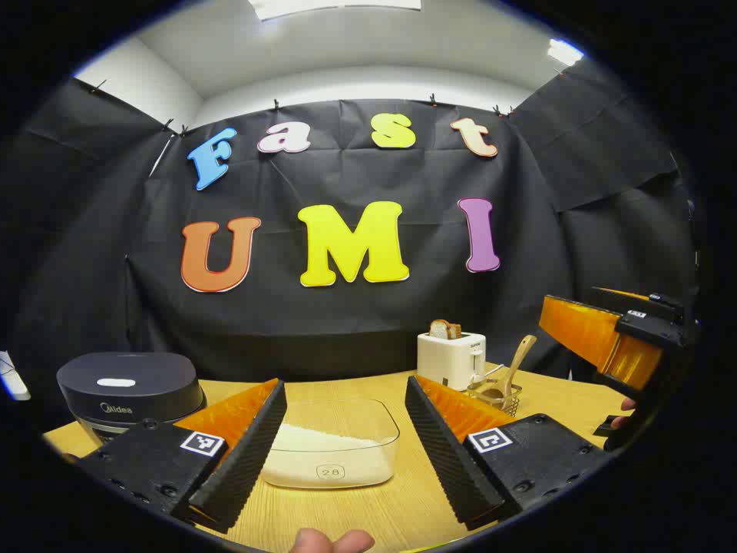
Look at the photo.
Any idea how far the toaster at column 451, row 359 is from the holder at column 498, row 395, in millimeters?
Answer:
Straight line: 221 millimeters.
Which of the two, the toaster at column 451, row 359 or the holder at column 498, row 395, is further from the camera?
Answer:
The more distant is the toaster.
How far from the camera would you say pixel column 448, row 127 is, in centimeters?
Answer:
About 83 centimeters.
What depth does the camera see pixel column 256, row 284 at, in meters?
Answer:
I'd estimate 0.73 meters.
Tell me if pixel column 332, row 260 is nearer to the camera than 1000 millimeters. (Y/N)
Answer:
Y.
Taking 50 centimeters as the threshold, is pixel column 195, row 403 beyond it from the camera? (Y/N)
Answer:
N.
